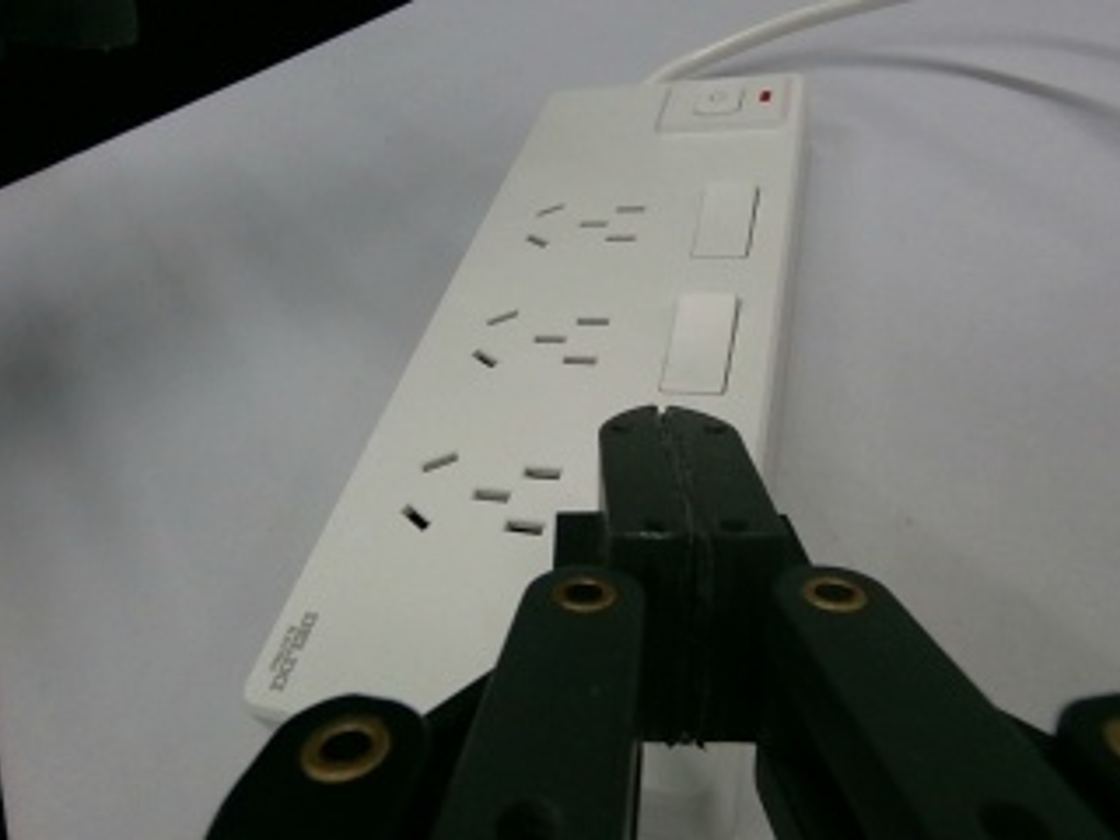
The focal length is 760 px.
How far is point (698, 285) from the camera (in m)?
0.18
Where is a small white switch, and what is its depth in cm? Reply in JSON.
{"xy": [701, 344], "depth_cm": 16.5}
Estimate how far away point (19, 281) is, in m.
0.30
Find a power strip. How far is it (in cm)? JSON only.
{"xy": [614, 306], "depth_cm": 18.1}
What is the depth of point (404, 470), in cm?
16.1
